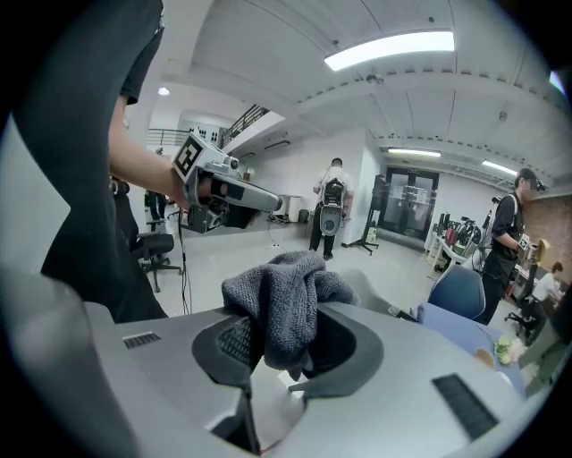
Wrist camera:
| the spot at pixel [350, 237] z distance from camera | 3.36 m |
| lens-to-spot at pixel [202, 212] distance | 0.19 m |
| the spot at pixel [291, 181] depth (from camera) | 4.32 m |
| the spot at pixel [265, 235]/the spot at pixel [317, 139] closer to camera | The spot at pixel [265, 235] |
